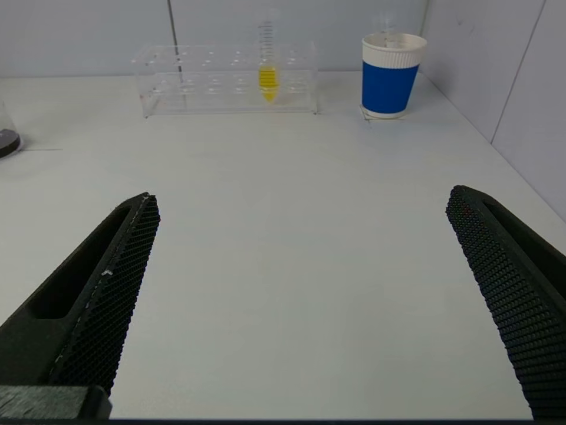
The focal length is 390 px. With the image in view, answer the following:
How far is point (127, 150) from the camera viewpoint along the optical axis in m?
0.442

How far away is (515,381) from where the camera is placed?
223mm

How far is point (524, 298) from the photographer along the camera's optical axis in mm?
87

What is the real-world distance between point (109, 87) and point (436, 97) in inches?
19.95

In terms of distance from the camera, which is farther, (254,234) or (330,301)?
(254,234)

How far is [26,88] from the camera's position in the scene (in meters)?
0.610

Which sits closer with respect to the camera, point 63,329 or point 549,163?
point 63,329

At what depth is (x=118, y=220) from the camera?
0.351 ft

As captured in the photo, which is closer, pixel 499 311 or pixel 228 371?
pixel 499 311

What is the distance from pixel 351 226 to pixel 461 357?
0.135 metres

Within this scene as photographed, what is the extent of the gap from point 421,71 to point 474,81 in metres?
0.183

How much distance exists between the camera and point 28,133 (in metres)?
0.483

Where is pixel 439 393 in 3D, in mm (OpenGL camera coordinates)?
(89, -102, -217)

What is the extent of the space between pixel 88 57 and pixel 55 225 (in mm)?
428

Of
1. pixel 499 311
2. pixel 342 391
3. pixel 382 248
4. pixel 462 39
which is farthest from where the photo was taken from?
pixel 462 39

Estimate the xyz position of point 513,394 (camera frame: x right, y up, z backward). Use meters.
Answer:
(0.130, -0.102, -0.217)

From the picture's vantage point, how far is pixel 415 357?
0.235 metres

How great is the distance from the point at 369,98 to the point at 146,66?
1.061 ft

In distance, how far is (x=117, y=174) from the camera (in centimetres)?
40.2

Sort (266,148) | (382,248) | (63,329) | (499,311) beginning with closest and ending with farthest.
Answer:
(63,329) → (499,311) → (382,248) → (266,148)

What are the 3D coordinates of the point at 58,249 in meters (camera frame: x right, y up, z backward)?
(-0.186, -0.031, -0.311)

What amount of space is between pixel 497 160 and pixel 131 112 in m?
0.466

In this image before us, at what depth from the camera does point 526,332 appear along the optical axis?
0.281 ft
